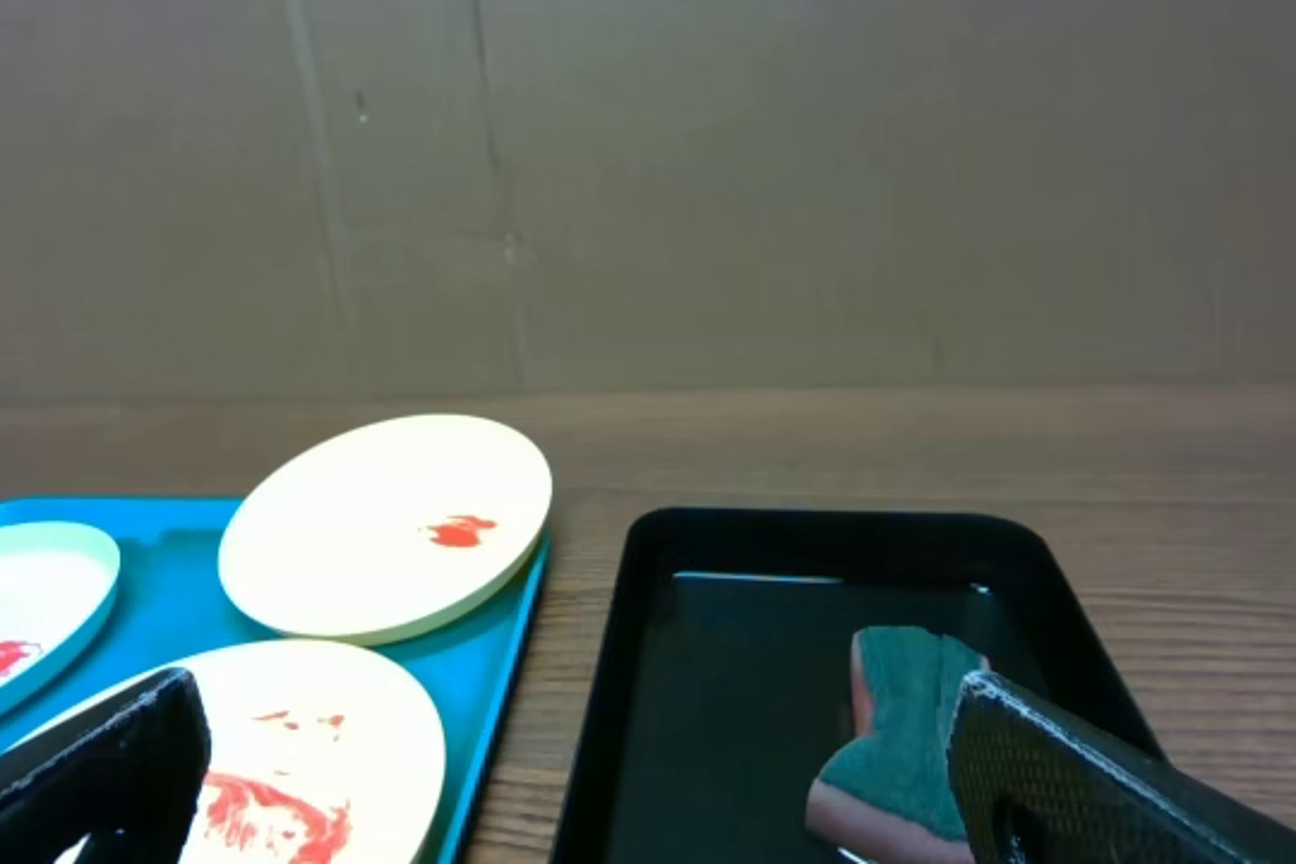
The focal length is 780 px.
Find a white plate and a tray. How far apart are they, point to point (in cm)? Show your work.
White plate: at (380, 536), depth ≈ 45.1 cm
Tray: at (174, 620), depth ≈ 41.4 cm
Offset across the image ≈ 10.9 cm
Depth offset = 45.1 - 41.4 = 3.7 cm
Total distance = √(offset across the image² + depth offset²) = √(10.9² + 3.7²) = 11.5 cm
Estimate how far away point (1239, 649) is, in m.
0.328
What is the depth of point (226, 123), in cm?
60.0
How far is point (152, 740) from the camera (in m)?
0.082
